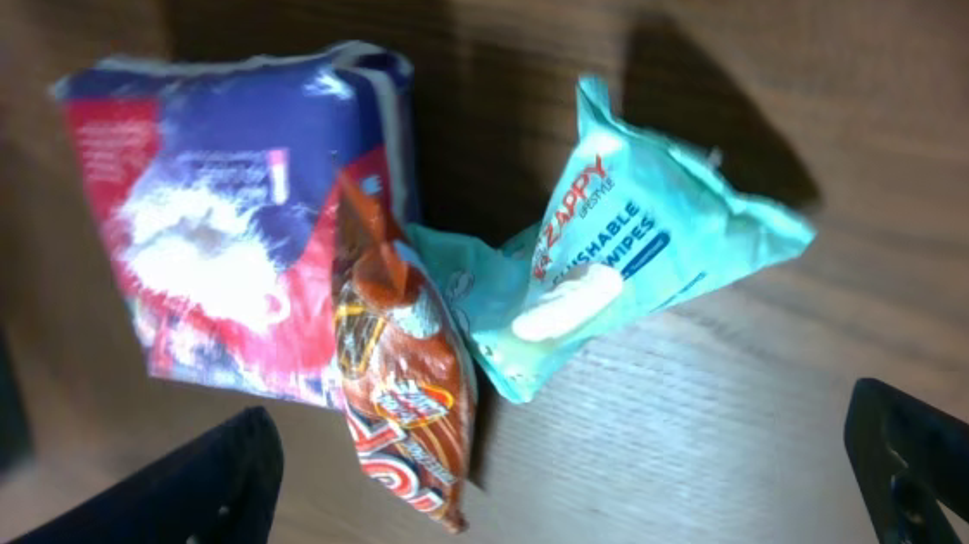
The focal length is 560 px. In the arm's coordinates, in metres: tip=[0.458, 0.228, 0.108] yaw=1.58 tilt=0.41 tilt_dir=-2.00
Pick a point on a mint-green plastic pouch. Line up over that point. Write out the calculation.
Mint-green plastic pouch: pixel (650, 234)
Spot straight below the gripper: (643, 295)
Error right in the image ~ 0.001 m
Error up in the image ~ 0.019 m
Image right, in the arm's axes = (cos(yaw), sin(yaw)) = (cos(1.58), sin(1.58)) = (-0.009, 1.000)
Image up, in the arm's axes = (-sin(yaw), cos(yaw)) = (-1.000, -0.009)
Move = error right * image right + error up * image up = 0.001 * (-0.009, 1.000) + 0.019 * (-1.000, -0.009) = (-0.019, 0.001) m
Goal = tip + move = (0.458, 0.228) + (-0.019, 0.001) = (0.439, 0.229) m
Distance to move = sqrt((-0.019)**2 + 0.001**2) = 0.019 m
Lined up before moving (within 0.02 m)? 0.019 < 0.02, so yes
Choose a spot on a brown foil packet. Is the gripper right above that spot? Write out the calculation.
Brown foil packet: pixel (408, 380)
Spot straight below the gripper: (643, 295)
Error right in the image ~ -0.071 m
Error up in the image ~ -0.034 m
Image right, in the arm's axes = (cos(yaw), sin(yaw)) = (cos(1.58), sin(1.58)) = (-0.009, 1.000)
Image up, in the arm's axes = (-sin(yaw), cos(yaw)) = (-1.000, -0.009)
Move = error right * image right + error up * image up = -0.071 * (-0.009, 1.000) + (-0.034) * (-1.000, -0.009) = (0.035, -0.071) m
Goal = tip + move = (0.458, 0.228) + (0.035, -0.071) = (0.493, 0.157) m
Distance to move = sqrt(0.035**2 + (-0.071)**2) = 0.079 m
Lined up (within 0.02 m)? 0.079 >= 0.02, so no
